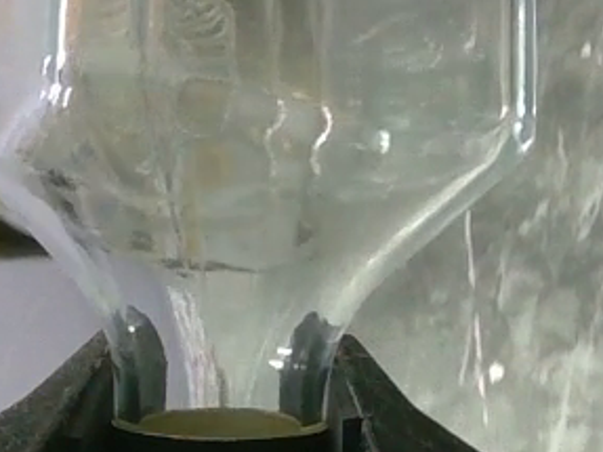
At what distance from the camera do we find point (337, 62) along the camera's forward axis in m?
0.100

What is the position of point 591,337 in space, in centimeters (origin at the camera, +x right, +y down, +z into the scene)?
(9.4, 3.6, 30.0)

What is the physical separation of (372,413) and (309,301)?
0.016 m

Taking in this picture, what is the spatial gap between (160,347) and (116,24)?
1.57 inches

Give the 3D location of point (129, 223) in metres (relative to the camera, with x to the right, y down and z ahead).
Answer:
(-0.019, 0.000, 0.101)

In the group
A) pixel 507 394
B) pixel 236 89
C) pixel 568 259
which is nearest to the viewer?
pixel 236 89

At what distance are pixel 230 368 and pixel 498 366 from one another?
0.247m

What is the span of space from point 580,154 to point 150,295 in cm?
22.5

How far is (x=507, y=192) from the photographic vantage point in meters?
0.335

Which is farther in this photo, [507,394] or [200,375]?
[507,394]

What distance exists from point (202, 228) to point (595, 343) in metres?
0.227

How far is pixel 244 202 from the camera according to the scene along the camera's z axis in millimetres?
101

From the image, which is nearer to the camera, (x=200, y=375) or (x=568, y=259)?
(x=200, y=375)

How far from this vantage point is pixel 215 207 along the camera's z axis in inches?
3.99

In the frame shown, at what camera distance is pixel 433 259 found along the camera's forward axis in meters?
0.376

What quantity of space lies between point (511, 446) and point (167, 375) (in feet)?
0.826

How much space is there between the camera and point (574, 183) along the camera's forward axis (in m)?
0.304

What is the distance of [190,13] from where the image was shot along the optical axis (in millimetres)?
93

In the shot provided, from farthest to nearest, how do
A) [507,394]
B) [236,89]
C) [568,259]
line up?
[507,394] > [568,259] > [236,89]

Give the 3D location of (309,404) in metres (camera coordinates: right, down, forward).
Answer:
(0.001, 0.023, 0.115)

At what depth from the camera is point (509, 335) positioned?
0.336 metres

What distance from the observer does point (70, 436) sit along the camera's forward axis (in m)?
0.098
